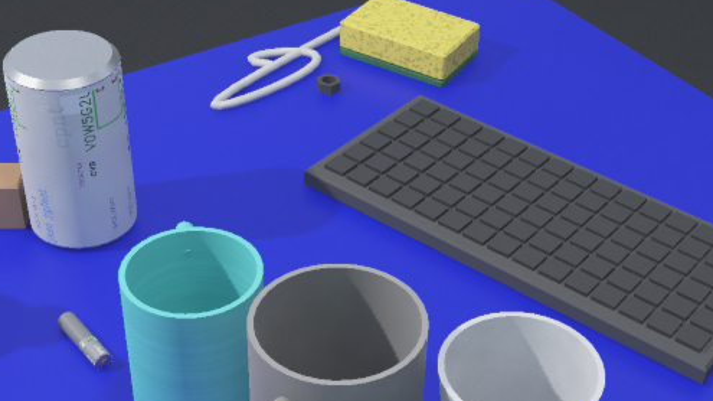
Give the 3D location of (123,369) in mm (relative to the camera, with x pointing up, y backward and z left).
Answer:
(-95, -701, 131)

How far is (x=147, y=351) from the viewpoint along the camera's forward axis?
0.626 metres

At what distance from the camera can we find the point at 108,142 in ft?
2.454

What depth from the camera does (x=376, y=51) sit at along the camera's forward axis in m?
0.968

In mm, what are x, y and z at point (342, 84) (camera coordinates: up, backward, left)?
(89, -954, 11)

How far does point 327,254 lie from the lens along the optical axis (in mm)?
787

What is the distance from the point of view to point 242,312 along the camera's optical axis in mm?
618

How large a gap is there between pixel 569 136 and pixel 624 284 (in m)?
0.189

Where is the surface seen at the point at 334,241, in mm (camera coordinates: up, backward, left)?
(-26, -798, 14)

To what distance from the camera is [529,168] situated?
841 mm

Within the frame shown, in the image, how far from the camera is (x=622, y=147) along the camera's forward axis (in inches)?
35.21

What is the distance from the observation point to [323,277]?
0.616 metres

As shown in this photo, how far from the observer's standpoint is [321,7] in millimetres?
2390
